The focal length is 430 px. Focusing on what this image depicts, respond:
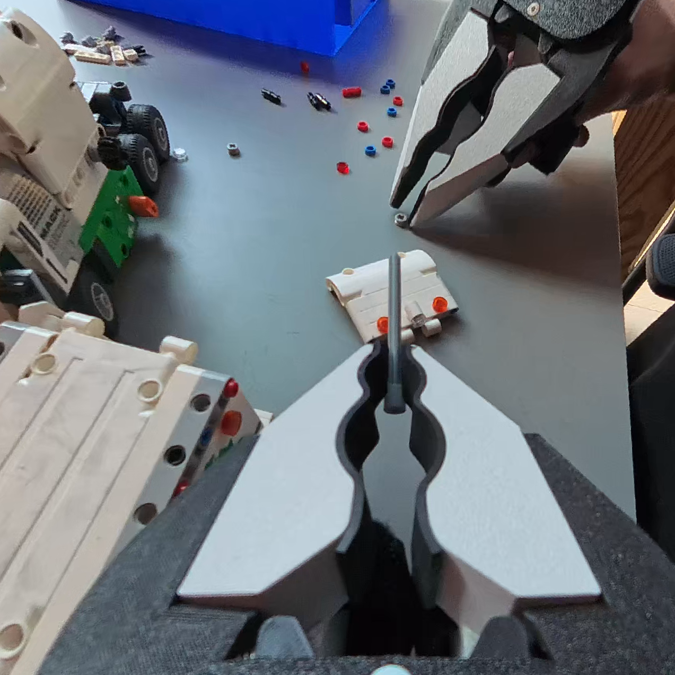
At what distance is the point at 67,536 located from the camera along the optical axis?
11.1 centimetres

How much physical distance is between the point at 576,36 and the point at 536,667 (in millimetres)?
259

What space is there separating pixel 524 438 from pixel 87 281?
0.650ft

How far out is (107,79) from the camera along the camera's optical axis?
0.383 metres

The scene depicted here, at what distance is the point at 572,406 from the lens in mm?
191

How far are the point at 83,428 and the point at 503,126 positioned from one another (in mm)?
232

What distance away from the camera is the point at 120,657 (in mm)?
56

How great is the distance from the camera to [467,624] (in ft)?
0.209

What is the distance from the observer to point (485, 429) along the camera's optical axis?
92 mm

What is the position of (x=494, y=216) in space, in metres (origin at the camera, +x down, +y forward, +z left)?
(-0.077, 0.281, -0.106)

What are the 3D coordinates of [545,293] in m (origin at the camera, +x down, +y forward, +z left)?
(-0.024, 0.239, -0.123)

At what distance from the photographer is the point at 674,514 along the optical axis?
151mm

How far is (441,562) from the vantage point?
0.207ft

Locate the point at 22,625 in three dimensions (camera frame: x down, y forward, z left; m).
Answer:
(0.067, 0.101, 0.070)

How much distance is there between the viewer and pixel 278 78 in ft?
1.282

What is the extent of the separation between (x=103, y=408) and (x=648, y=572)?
13.6 centimetres

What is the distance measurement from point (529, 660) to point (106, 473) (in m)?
0.111
